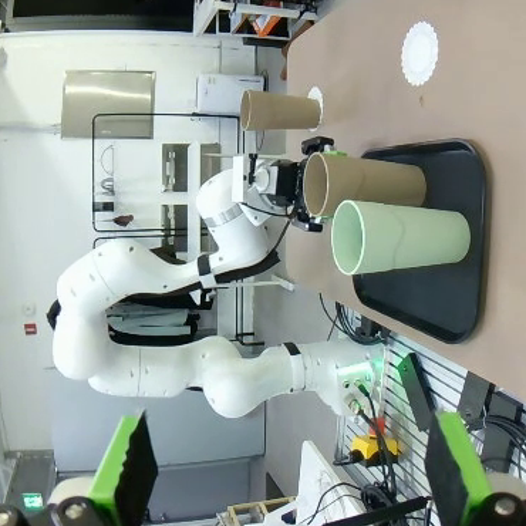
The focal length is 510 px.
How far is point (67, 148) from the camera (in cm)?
411.9
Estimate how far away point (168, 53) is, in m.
4.168
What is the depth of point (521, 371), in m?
0.520
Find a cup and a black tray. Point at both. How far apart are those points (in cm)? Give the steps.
Cup: at (377, 236), depth ≈ 55.0 cm
Black tray: at (431, 299), depth ≈ 69.2 cm
Difference in the image plane ≈ 13.7 cm
Depth difference = 69.2 − 55.0 = 14.2 cm
Total distance = √(difference in the image plane² + depth difference²) = √(13.7² + 14.2²) = 19.7 cm
